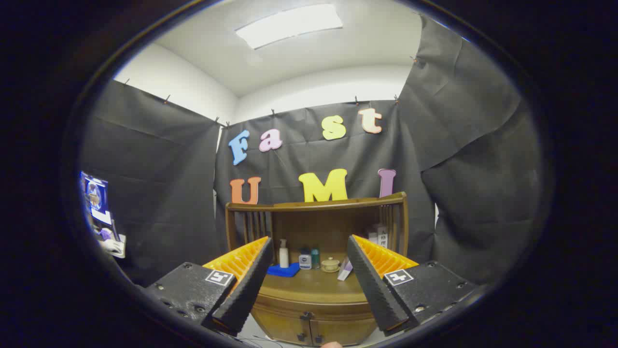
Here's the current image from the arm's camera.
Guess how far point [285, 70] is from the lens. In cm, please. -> 191.5 cm
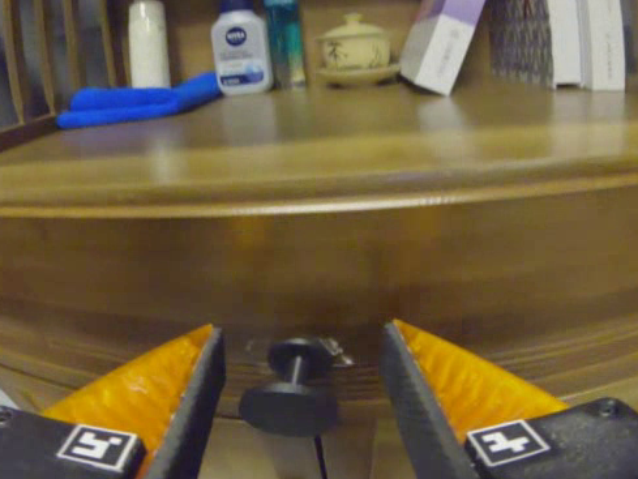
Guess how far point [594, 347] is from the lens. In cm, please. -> 16.6 cm
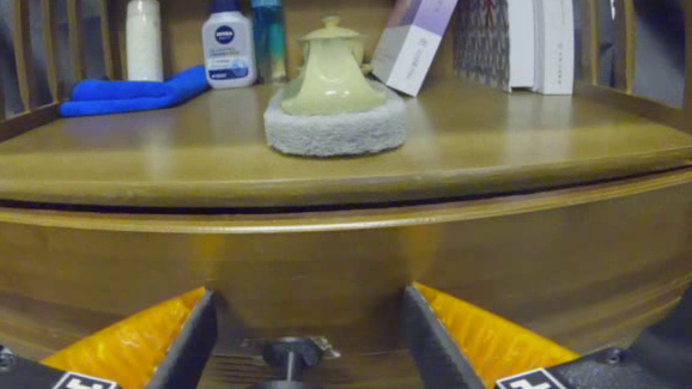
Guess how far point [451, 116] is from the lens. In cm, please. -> 24.4 cm
